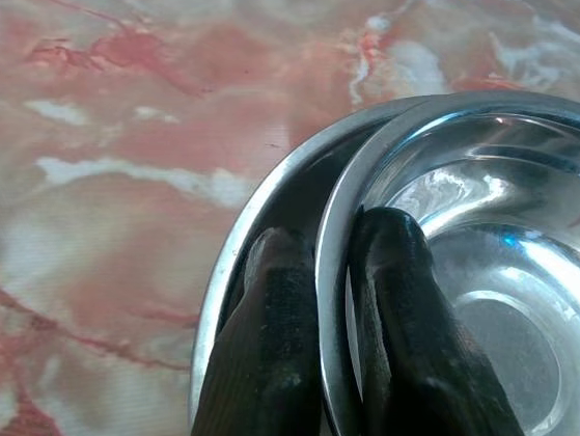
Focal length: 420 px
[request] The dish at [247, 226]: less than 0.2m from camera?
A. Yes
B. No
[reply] A
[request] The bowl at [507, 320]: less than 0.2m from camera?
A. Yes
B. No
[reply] A
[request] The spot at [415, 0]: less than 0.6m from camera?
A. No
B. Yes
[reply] B
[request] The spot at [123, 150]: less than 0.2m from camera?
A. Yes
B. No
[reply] A
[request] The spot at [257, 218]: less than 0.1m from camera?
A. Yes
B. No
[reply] B
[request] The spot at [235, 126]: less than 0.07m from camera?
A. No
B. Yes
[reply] A
